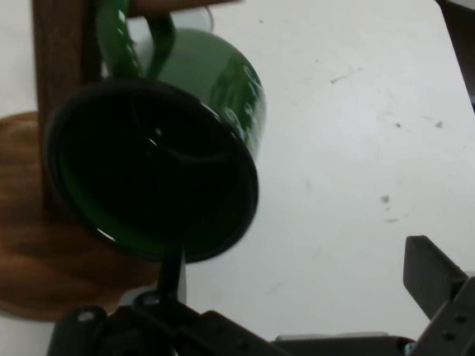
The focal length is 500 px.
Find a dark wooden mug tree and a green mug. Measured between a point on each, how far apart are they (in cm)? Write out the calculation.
Dark wooden mug tree: at (26, 258), depth ≈ 27.1 cm
Green mug: at (150, 149), depth ≈ 28.5 cm
Difference in the image plane ≈ 8.9 cm
Depth difference = 28.5 - 27.1 = 1.4 cm
Total distance = sqrt(difference in the image plane^2 + depth difference^2) = sqrt(8.9^2 + 1.4^2) = 9.0 cm
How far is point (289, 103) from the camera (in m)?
0.413
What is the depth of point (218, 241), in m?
0.223
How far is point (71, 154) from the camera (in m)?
0.226
